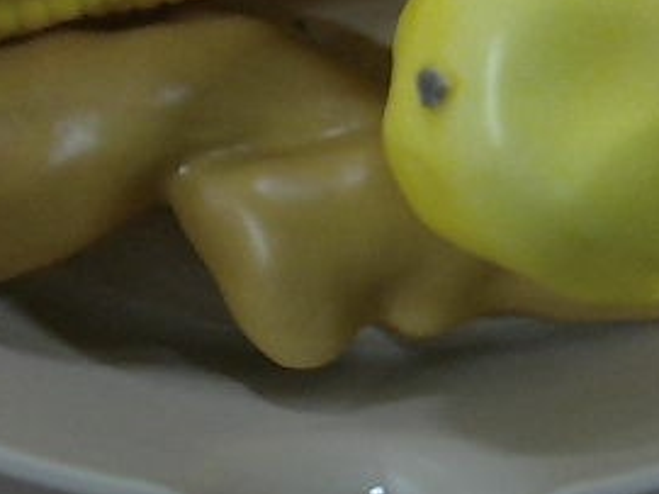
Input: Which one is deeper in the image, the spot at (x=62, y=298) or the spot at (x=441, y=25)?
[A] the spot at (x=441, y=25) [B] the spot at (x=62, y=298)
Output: B
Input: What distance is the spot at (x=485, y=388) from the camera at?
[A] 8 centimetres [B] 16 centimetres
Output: B
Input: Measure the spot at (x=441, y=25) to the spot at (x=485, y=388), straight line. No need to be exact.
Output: 5 centimetres
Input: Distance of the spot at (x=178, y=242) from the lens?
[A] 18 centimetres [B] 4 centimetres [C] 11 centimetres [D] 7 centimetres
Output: A
